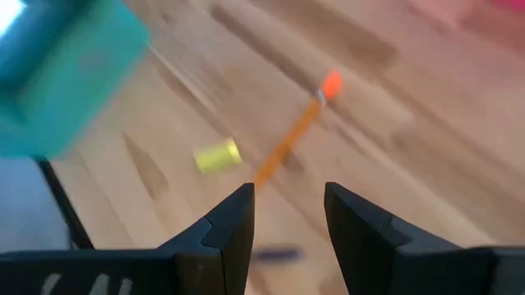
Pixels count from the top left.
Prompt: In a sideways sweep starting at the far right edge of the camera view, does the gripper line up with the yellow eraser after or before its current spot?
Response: after

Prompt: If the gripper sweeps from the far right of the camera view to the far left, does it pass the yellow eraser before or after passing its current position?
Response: after

